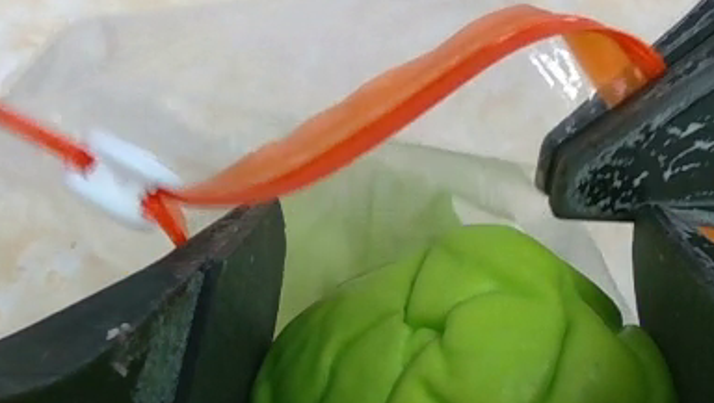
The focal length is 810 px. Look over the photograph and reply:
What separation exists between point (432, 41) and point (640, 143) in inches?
12.60

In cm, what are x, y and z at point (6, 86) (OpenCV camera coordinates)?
(-16.1, -5.4, 38.9)

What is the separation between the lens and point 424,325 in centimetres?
11.6

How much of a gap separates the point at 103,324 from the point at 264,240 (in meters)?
0.044

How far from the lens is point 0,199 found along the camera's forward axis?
1.229 feet

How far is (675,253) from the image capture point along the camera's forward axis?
114 mm

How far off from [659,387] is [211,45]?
340 mm

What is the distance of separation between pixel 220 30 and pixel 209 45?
0.035 ft

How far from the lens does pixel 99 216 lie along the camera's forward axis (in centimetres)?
38.1

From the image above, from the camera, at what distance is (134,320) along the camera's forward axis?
9.4 centimetres

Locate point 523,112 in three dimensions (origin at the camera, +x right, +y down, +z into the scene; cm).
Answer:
(9.5, -5.1, 44.8)

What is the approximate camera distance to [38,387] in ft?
0.233

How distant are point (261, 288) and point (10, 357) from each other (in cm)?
5.2

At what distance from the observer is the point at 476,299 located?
0.115 meters

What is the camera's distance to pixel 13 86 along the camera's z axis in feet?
1.264

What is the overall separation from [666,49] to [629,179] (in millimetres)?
25

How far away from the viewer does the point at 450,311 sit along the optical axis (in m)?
0.116

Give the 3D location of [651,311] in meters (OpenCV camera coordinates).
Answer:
(0.047, 0.018, 0.126)
